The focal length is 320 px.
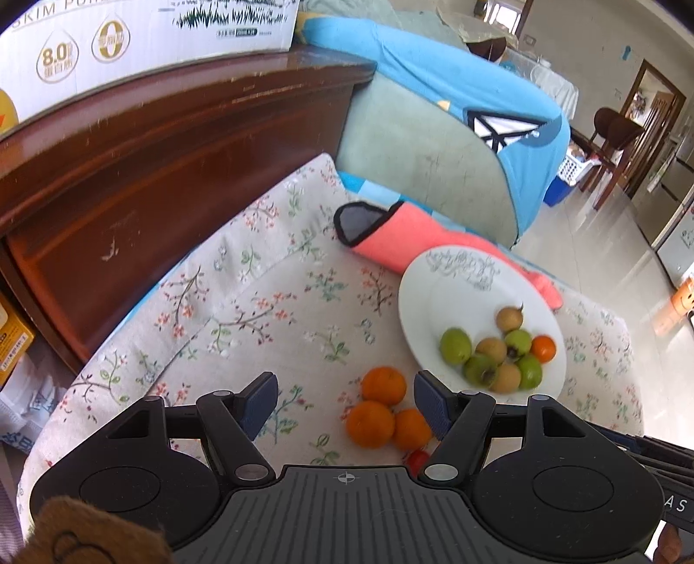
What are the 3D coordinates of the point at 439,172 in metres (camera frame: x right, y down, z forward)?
(0.134, -0.188, 0.436)

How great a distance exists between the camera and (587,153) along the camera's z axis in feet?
4.84

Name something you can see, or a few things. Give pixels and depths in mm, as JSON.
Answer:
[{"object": "pink towel", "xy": [404, 239], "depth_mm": 336}, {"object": "dark wooden cabinet", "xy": [174, 143], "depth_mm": 180}, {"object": "white plate", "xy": [438, 295], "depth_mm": 317}]

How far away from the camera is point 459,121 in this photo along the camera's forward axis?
1.225 feet

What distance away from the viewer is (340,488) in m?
0.06

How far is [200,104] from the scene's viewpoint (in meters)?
0.17

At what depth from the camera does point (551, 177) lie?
0.37m

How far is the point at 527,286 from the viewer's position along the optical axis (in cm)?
35.0

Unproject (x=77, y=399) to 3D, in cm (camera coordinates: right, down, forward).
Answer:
(-18.7, 6.9, 15.8)

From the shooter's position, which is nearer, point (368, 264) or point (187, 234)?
point (187, 234)

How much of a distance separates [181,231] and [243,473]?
234 millimetres

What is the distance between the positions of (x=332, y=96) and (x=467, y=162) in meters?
0.21

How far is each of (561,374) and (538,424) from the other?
0.900 ft

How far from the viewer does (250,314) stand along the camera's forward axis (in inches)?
10.58

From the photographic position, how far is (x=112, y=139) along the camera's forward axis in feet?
0.40

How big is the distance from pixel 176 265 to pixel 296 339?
123 millimetres

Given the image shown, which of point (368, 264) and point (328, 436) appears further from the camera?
point (368, 264)
